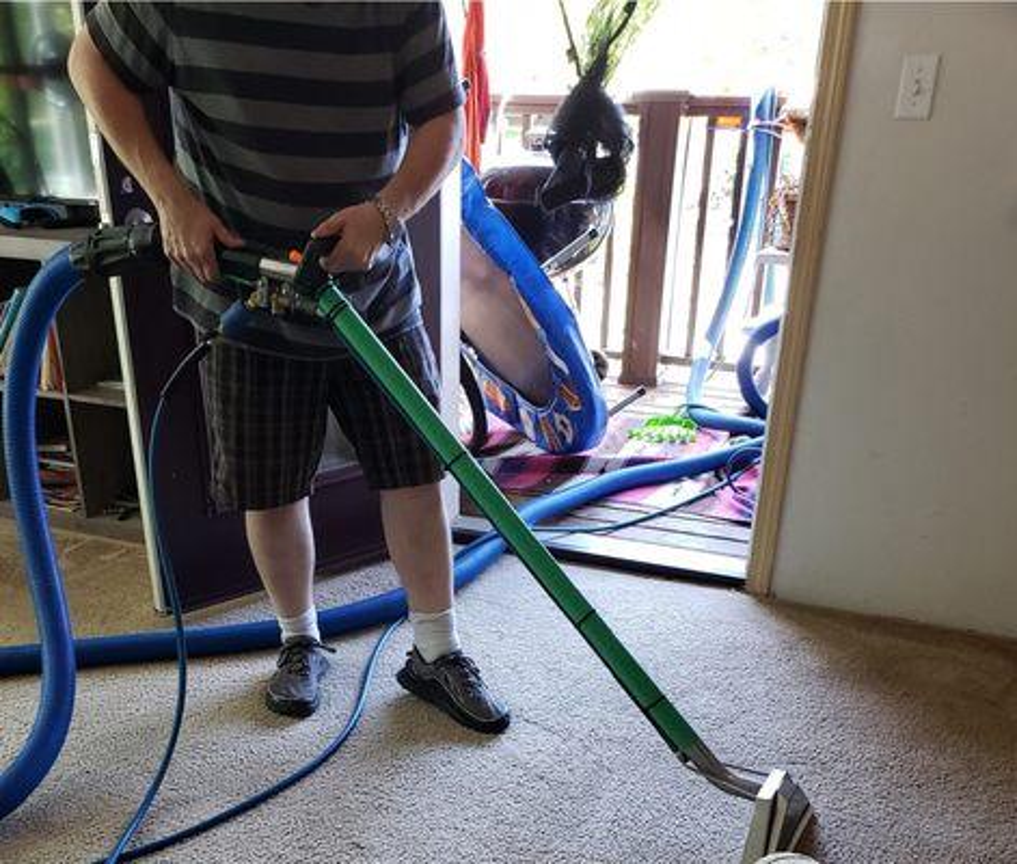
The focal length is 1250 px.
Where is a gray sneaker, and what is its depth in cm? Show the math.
Pixel: (454, 690)
Edge pixels: (407, 659), (508, 722)
Size in the image = sqrt((508 - 407)^2 + (722 - 659)^2) = 119 px
Real size ≈ 24.6 cm
Distance = focal length * real size / size in the image = 1250 * 24.6 / 119 = 258.4 cm
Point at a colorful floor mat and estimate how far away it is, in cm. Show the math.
Pixel: (616, 456)
Edge pixels: (482, 454), (756, 484)
Size in the image = sqrt((756 - 482)^2 + (484 - 454)^2) = 276 px
Real size ≈ 84.1 cm
Distance = focal length * real size / size in the image = 1250 * 84.1 / 276 = 380.9 cm
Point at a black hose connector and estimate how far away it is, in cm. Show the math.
Pixel: (117, 249)
Edge pixels: (72, 258), (160, 243)
Size in the image = sqrt((160 - 72)^2 + (258 - 243)^2) = 89 px
Real size ≈ 16.2 cm
Distance = focal length * real size / size in the image = 1250 * 16.2 / 89 = 227.5 cm
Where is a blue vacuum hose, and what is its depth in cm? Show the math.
Pixel: (735, 271)
Edge pixels: (709, 426), (769, 89)
Size in the image = sqrt((769 - 709)^2 + (426 - 89)^2) = 342 px
Real size ≈ 115.7 cm
Distance = focal length * real size / size in the image = 1250 * 115.7 / 342 = 422.9 cm
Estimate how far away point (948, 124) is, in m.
2.603
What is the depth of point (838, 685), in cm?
269.5
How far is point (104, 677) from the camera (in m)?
2.699
